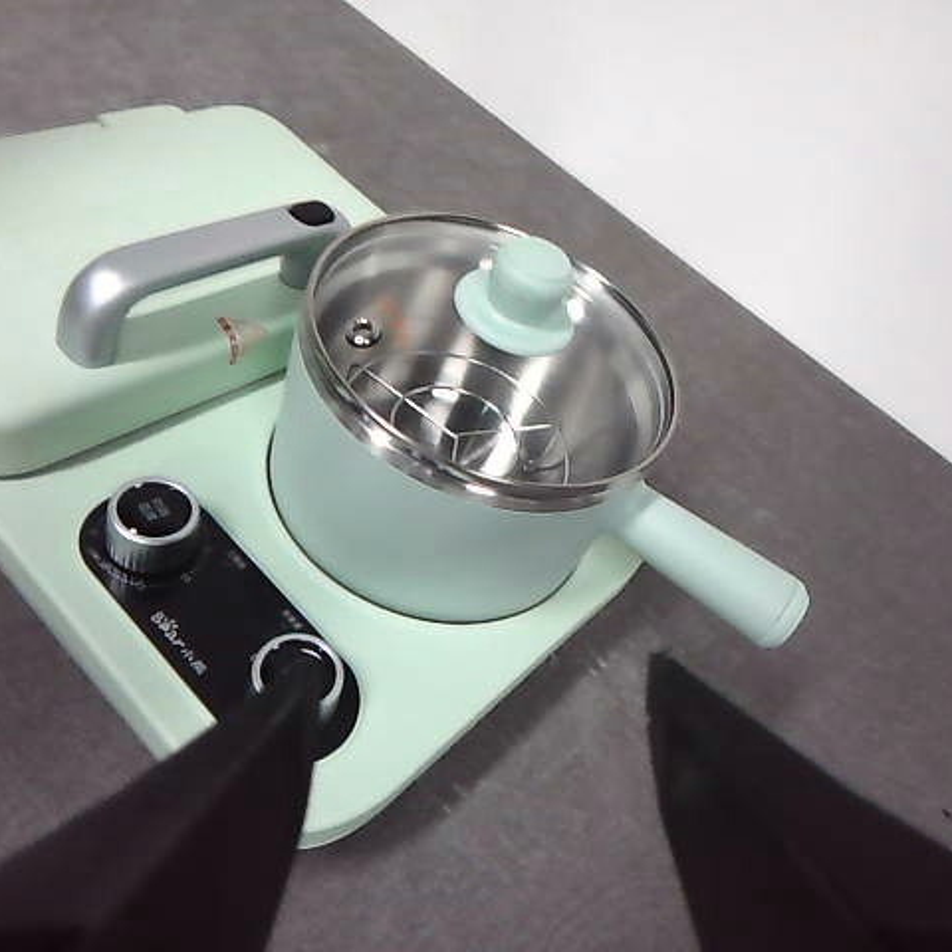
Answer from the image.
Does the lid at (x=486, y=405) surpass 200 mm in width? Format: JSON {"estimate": false}
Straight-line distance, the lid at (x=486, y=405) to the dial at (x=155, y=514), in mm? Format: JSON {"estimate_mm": 149}
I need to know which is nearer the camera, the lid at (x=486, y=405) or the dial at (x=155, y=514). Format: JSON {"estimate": "dial"}
